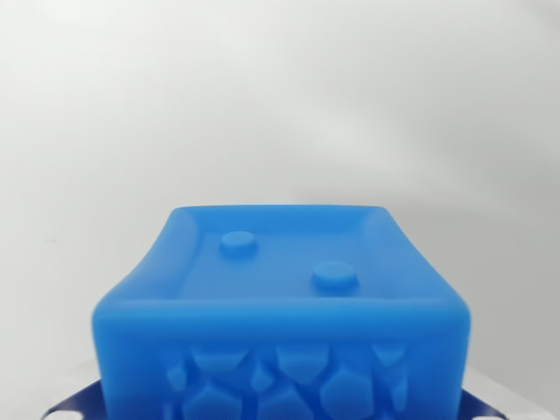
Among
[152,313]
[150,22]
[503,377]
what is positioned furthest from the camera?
[503,377]

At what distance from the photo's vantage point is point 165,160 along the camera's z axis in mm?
165

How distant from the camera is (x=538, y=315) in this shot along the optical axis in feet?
0.605

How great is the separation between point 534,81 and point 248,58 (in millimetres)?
101

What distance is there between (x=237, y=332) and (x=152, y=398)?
0.019 m

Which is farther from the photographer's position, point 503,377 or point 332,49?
point 503,377

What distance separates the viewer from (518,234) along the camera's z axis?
174 millimetres

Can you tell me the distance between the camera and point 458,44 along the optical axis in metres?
0.154

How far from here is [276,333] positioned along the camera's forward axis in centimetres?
6.9

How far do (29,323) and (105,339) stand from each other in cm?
14.1

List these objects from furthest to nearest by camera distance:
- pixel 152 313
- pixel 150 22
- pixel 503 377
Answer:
pixel 503 377 > pixel 150 22 > pixel 152 313

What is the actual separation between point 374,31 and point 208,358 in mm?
126

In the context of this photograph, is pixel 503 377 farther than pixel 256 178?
Yes

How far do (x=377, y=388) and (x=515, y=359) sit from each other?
147 millimetres

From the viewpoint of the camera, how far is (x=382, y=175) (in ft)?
0.548

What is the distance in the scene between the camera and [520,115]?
0.161 meters

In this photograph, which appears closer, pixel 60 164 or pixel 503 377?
pixel 60 164

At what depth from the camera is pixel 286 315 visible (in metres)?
0.068

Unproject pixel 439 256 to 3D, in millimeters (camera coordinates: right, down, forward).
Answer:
(61, 18, 177)

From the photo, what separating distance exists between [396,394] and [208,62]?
124 mm

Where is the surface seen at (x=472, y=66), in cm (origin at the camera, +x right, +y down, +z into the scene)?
(6.5, -5.1, 15.6)

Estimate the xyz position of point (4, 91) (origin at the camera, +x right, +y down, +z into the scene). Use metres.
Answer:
(-0.099, -0.042, 0.157)

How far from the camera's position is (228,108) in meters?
0.160
